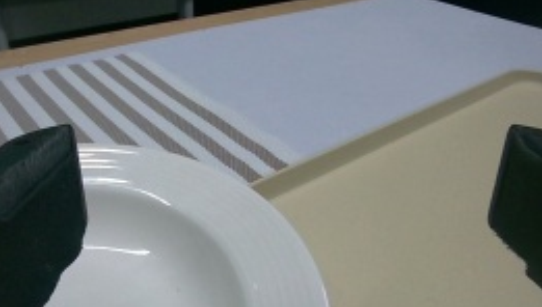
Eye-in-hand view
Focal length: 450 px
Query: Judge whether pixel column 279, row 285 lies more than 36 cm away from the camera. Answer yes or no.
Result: No
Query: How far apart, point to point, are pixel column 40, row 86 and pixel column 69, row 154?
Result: 33.1 cm
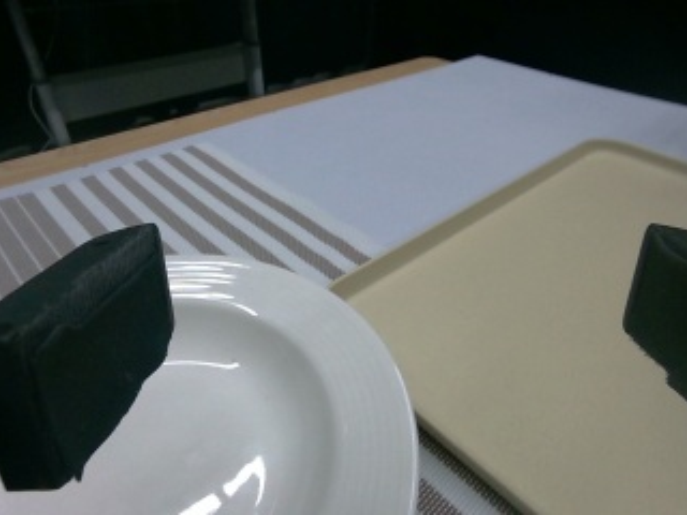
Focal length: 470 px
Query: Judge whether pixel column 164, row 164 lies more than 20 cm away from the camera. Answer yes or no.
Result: Yes
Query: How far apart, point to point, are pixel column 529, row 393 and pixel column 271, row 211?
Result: 22.4 cm
